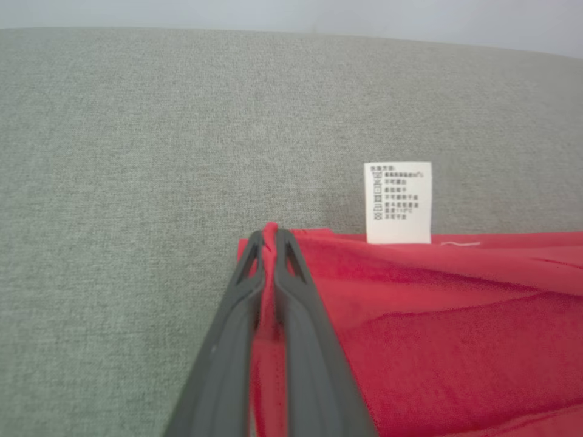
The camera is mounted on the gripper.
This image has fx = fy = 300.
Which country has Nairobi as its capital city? Nairobi is the capital city of Kenya.
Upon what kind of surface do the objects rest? A plain grey-green surface
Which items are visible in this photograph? A piece of red fabric, a white printed label, a dark gripper and a grey-green surface are visible.
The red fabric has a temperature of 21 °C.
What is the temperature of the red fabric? 21 °C
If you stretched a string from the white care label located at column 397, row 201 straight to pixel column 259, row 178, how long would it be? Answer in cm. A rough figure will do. 7 centimetres.
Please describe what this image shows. The image shows a dark gripper at a fold of red fabric, which has a white printed label and lies on a grey-green surface.
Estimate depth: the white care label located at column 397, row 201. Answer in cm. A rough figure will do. 13 centimetres.
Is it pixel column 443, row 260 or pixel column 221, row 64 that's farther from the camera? Pixel column 221, row 64.
